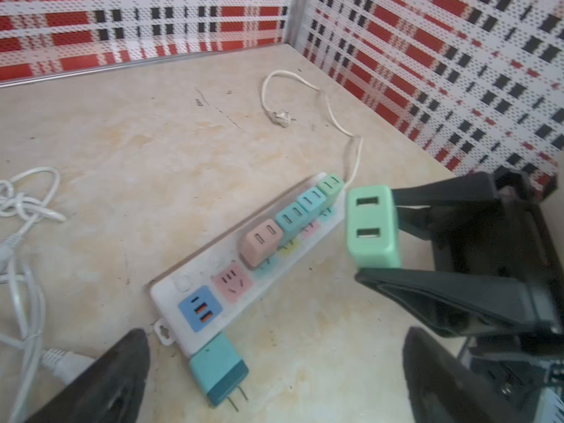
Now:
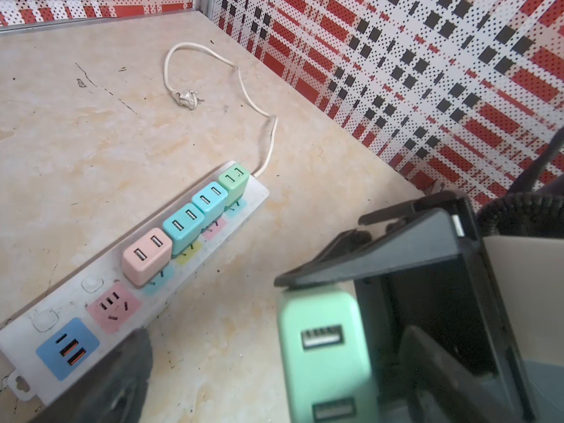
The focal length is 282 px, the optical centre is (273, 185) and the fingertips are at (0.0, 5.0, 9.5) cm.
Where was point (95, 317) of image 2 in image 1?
[218, 287]
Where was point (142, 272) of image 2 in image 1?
[259, 255]
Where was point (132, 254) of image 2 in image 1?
[253, 237]
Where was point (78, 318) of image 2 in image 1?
[207, 286]
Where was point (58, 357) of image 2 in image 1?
[193, 314]
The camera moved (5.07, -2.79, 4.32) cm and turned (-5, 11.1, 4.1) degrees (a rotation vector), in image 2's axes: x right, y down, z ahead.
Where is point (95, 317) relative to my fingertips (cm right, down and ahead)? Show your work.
In image 1: (218, 287)
Lens distortion: small
Without the rotation = (218, 287) rotated by (5, -11.1, -4.1) degrees = (168, 270)
Disparity in x = 168 - 95 = 73 px
Pixels from centre = 168 - 273 = -105 px
Depth = (focal length · move right - pixels from centre · move ahead) / disparity = (282 · 5.07 - (-105) · 4.32) / 73 = (1429.74 - (-453.6)) / 73 = 1883.34 / 73 = 25.8 cm
Right of the camera ≈ -16.5 cm
Down from the camera ≈ 11.4 cm
From the fingertips = (right, down, depth) - fingertips = (-16.5, 11.4, 25.8) - (0.0, 5.0, 9.5) = (-16.5, 6.4, 16.3) cm
Would the fingertips close on that exact spot? no
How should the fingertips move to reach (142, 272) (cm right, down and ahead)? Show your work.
In image 1: (259, 255)
Lens distortion: small
Without the rotation = (259, 255) rotated by (5, -11.1, -4.1) degrees = (208, 234)
Disparity in x = 208 - 142 = 66 px
Pixels from centre = 208 - 273 = -65 px
Depth = (focal length · move right - pixels from centre · move ahead) / disparity = (282 · 5.07 - (-65) · 4.32) / 66 = (1429.74 - (-280.8)) / 66 = 1710.54 / 66 = 25.9 cm
Right of the camera ≈ -12.1 cm
Down from the camera ≈ 7.5 cm
From the fingertips = (right, down, depth) - fingertips = (-12.1, 7.5, 25.9) - (0.0, 5.0, 9.5) = (-12.1, 2.5, 16.4) cm
Would the fingertips close on that exact spot? no
